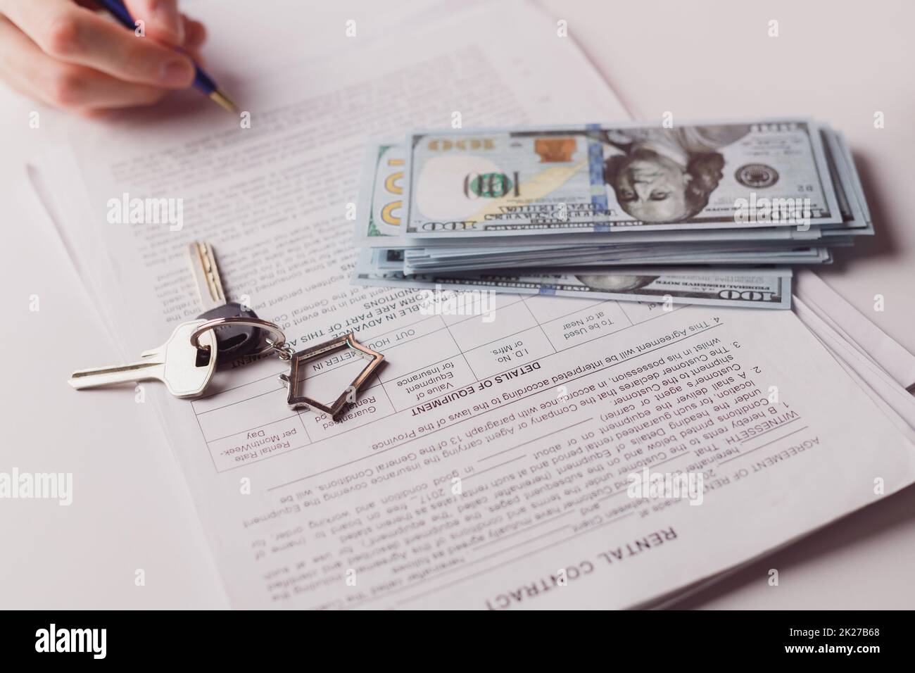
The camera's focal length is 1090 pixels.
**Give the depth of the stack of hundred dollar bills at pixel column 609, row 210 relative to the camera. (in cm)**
39.2 cm.

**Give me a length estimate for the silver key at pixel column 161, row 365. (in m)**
0.051 m.

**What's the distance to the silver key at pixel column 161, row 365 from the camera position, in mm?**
370 mm.

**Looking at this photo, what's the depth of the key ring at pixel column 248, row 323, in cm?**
36.6 cm.

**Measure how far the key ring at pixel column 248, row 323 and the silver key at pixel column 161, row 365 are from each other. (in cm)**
3.4 cm.

